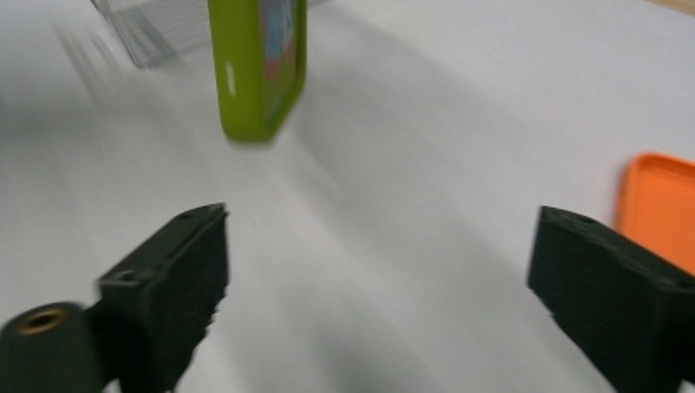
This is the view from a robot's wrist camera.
> Of the spot at pixel (169,337) and the orange case at (663,213), which one is farther from the camera?
1: the spot at pixel (169,337) 2: the orange case at (663,213)
2
> camera to the spot at pixel (467,337) longer than camera to the spot at pixel (377,213)?
1: Yes 2: No
2
> Which is nearer to us in this shot, the spot at pixel (372,300) or the spot at pixel (566,274)?
1: the spot at pixel (372,300) 2: the spot at pixel (566,274)
2
> Between the spot at pixel (494,123) and the spot at pixel (252,344), which is further from where the shot was taken?
1: the spot at pixel (252,344) 2: the spot at pixel (494,123)
2
> Distance, the orange case at (663,213) to the spot at pixel (252,344)?
1: 959 millimeters 2: 436 millimeters 3: 90 millimeters 4: 198 millimeters
4
